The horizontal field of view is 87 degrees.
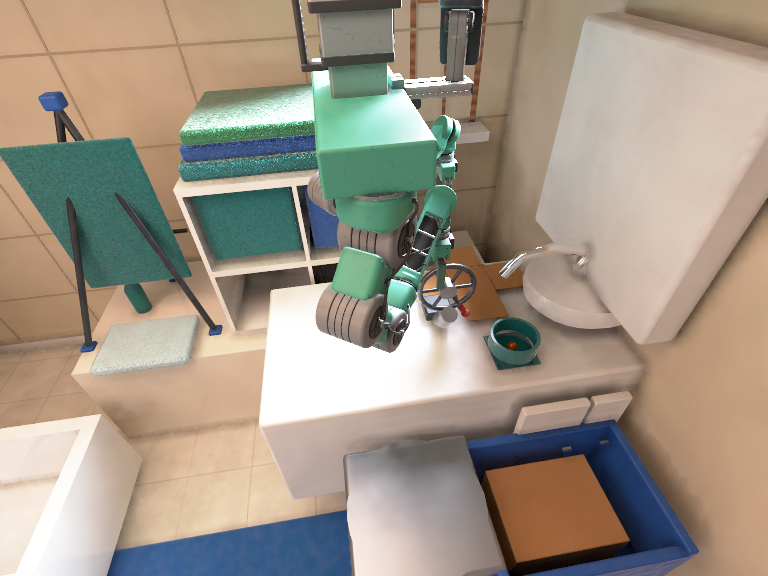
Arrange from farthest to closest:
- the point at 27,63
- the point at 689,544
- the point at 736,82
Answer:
the point at 27,63
the point at 689,544
the point at 736,82

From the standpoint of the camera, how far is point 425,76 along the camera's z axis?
1.877 metres

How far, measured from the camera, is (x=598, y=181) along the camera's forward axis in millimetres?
1231

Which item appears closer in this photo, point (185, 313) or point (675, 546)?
point (675, 546)

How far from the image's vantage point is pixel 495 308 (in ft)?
4.862

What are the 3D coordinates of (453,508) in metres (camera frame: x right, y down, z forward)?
(0.197, 0.625, 1.143)

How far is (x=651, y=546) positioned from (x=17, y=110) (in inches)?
112.58

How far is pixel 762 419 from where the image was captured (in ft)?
3.085

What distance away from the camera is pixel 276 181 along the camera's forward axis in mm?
1400

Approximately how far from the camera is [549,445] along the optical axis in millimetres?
1353

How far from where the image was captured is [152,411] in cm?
196.4

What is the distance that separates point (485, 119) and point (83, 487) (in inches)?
93.38

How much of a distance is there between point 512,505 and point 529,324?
55.9 centimetres

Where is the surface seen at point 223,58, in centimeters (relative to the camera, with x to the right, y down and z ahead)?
(-68.1, -97.4, 171.0)

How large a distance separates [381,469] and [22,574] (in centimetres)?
116.1

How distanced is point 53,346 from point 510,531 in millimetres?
2866

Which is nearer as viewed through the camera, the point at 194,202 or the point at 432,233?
the point at 432,233

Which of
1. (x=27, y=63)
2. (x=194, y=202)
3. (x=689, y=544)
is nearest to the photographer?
(x=689, y=544)

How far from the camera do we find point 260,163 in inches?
54.79

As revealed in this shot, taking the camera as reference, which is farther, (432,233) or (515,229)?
(515,229)

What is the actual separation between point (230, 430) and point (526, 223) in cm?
184.7

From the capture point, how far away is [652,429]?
1304 mm

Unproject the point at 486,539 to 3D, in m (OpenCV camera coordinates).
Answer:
(0.275, 0.675, 1.082)
